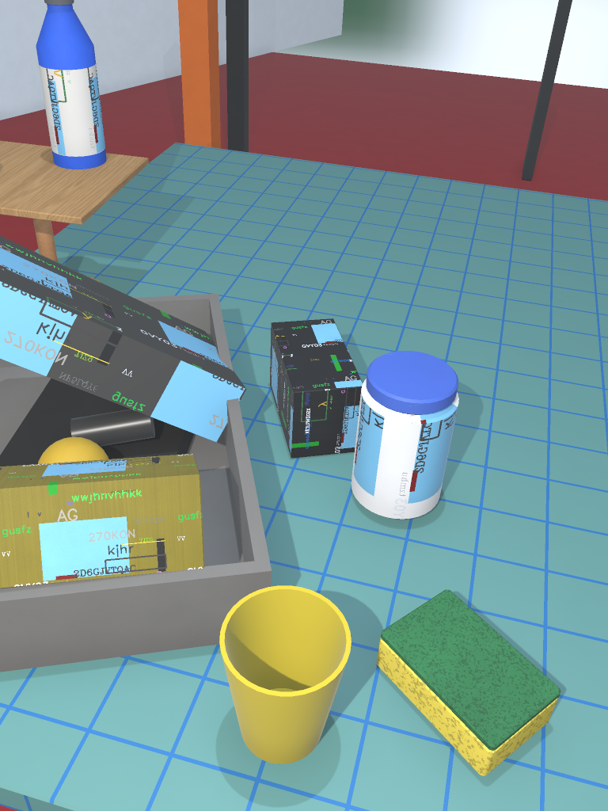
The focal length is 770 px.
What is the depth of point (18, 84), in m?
3.429
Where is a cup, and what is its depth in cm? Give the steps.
Position in the image: (283, 659)
Edges: (248, 748), (303, 588)
Span in pixels = sqrt((303 - 248)**2 + (748 - 588)**2) = 169 px
Real span ~ 11.2 cm
Depth = focal length * real span / span in pixels = 770 * 11.2 / 169 = 51.0 cm
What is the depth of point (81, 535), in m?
0.511
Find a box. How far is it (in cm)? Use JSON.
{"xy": [314, 387], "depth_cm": 70.2}
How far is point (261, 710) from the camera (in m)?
0.449
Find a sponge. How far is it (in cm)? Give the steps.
Position in the image: (466, 679)
Edges: (424, 715), (505, 639)
Span in pixels = sqrt((505 - 424)**2 + (715 - 639)**2) = 111 px
Real span ~ 7.7 cm
Depth = focal length * real span / span in pixels = 770 * 7.7 / 111 = 53.4 cm
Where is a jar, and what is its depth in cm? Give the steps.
Position in the image: (404, 433)
Edges: (386, 516), (418, 351)
Span in pixels = sqrt((418 - 386)**2 + (516 - 351)**2) = 168 px
Real span ~ 14.7 cm
Depth = focal length * real span / span in pixels = 770 * 14.7 / 168 = 67.4 cm
